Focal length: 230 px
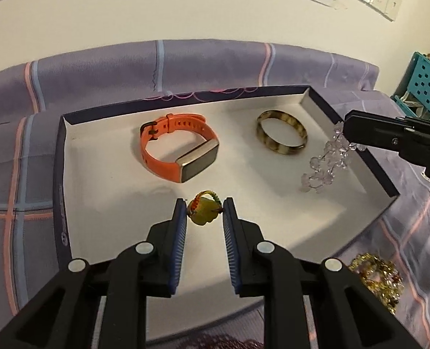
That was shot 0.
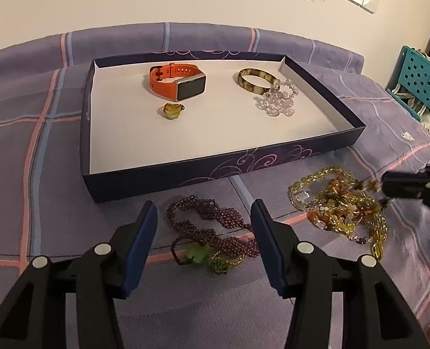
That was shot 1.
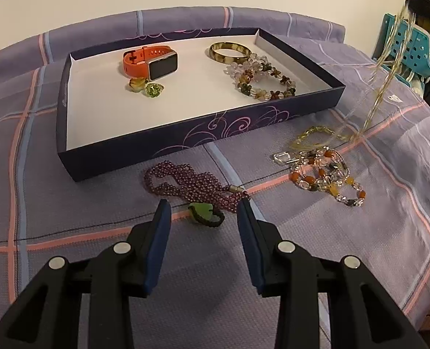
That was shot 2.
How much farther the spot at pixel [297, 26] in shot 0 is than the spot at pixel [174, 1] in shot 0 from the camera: 0.087 m.
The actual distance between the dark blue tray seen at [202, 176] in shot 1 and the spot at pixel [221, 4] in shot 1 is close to 0.331 m.
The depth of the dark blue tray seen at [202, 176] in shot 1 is 0.167 m.
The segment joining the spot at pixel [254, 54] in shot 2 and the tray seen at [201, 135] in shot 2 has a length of 0.164 m.
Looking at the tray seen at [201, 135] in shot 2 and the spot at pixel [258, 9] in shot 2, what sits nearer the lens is the tray seen at [201, 135] in shot 2.
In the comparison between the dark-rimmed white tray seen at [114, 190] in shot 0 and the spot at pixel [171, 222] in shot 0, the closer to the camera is the spot at pixel [171, 222] in shot 0.
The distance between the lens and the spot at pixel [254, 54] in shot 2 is 0.258 m.
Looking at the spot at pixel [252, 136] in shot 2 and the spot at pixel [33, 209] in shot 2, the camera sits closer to the spot at pixel [33, 209] in shot 2.
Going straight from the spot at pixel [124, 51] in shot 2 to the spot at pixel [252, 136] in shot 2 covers 0.202 m.
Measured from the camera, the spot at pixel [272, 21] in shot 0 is 0.277 m away.
